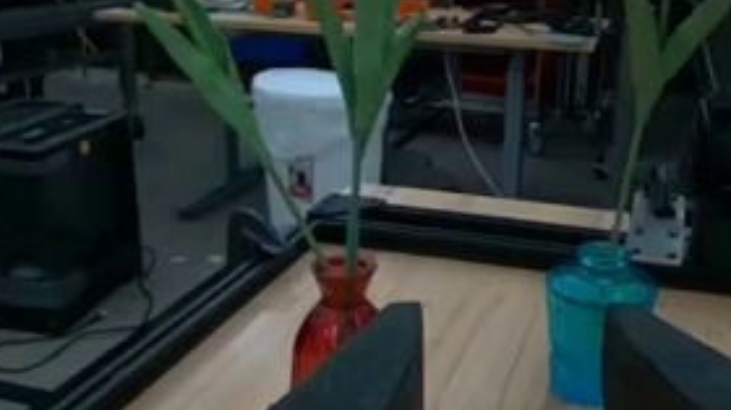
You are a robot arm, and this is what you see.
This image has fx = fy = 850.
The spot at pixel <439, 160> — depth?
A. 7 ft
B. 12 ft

B.

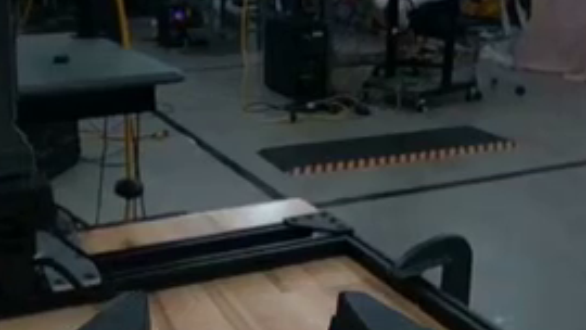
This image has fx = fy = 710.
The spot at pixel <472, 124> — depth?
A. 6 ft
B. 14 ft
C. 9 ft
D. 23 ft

B.

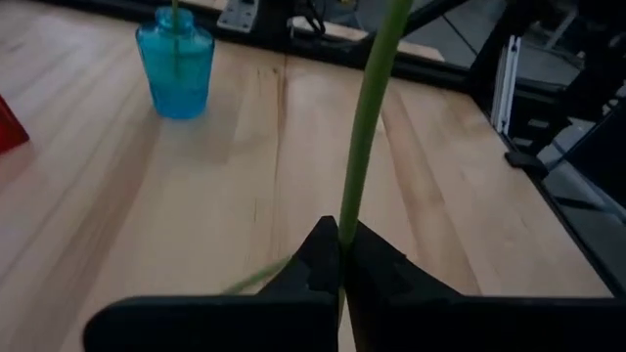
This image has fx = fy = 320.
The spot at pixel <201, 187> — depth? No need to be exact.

1 ft.

